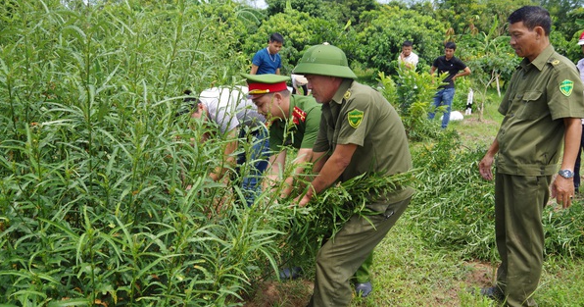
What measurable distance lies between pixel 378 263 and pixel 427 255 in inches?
19.3

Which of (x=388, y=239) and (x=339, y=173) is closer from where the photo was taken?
(x=339, y=173)

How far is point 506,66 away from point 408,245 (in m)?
8.08

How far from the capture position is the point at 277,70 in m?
8.45

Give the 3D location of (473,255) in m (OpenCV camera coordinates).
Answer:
(1.53, 0.86, 4.18)

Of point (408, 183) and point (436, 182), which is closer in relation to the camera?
point (408, 183)

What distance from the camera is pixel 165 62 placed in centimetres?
226

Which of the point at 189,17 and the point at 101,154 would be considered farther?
the point at 189,17

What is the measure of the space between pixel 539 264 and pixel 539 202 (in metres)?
0.41

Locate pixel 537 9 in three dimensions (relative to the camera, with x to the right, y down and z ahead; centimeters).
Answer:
(146, -86, 295)

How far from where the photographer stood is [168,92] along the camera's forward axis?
239cm

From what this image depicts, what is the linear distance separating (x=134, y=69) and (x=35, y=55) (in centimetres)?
43

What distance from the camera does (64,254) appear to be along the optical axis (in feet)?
5.60

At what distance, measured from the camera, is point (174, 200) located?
1.99 meters

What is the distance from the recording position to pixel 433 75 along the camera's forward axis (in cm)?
847

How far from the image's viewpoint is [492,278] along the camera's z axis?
3.70 m

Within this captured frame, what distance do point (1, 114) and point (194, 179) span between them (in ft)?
2.80

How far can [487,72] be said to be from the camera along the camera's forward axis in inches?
441

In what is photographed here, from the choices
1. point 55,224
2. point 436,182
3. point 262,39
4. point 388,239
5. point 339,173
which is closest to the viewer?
point 55,224

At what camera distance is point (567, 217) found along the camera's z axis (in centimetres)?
423

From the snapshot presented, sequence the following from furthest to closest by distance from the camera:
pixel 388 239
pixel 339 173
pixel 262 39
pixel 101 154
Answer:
pixel 262 39 > pixel 388 239 > pixel 339 173 > pixel 101 154

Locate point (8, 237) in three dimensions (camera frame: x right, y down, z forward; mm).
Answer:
(-1006, 299, 1759)

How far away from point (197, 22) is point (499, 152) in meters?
2.19
